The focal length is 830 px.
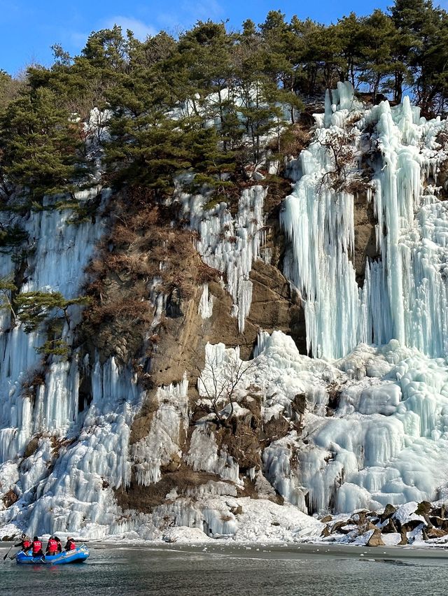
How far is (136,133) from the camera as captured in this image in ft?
131

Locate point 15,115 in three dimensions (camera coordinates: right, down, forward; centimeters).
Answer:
(-1109, -975, 4422)

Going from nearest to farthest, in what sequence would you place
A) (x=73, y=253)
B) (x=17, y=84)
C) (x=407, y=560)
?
(x=407, y=560) < (x=73, y=253) < (x=17, y=84)

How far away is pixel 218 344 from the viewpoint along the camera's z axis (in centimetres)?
3600

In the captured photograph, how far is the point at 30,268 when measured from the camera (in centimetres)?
4156

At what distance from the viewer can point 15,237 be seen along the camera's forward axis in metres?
42.4

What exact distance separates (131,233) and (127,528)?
13607 mm

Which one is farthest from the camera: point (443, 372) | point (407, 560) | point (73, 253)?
point (73, 253)

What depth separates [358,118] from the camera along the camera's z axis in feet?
134

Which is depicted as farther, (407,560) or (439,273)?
(439,273)

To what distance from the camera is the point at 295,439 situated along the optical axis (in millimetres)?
32688

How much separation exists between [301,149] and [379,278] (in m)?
8.37

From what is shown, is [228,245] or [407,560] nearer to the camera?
[407,560]

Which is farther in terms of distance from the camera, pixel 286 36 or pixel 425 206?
pixel 286 36

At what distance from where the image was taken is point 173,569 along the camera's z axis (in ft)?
75.5

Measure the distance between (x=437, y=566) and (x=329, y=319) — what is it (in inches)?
607

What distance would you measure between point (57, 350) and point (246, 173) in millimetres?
12502

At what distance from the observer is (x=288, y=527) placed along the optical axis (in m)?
29.4

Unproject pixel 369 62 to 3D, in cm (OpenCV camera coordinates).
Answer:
(732, -1187, 4184)

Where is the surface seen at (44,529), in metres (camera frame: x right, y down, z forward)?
(-6.75, 8.70, 31.22)

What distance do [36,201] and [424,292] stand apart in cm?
1992

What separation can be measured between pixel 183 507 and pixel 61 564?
5348 millimetres

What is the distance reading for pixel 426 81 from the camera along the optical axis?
42344mm
